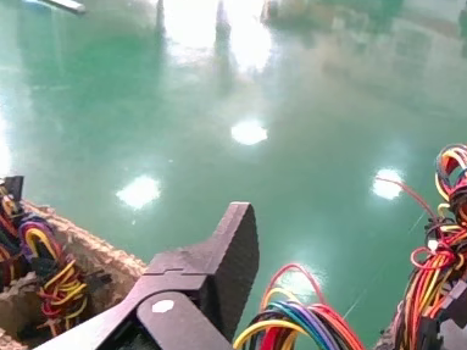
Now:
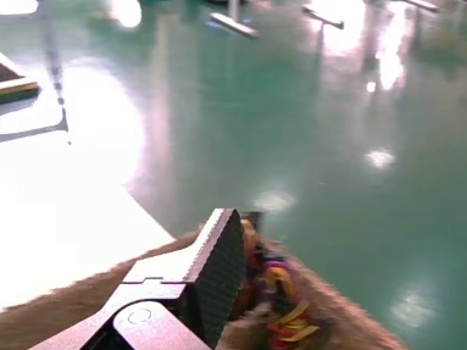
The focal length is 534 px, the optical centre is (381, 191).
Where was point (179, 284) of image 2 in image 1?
on the gripper
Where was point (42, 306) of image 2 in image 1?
out of view
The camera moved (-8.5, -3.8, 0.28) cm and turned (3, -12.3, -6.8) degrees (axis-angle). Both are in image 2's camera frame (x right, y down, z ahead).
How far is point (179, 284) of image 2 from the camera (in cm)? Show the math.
Same point in image 1: it moves with the camera, so can't triangulate
Estimated depth ≈ 10.9 cm
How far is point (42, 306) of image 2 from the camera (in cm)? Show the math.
Same point in image 1: out of view, so can't triangulate
Estimated depth ≈ 40.4 cm
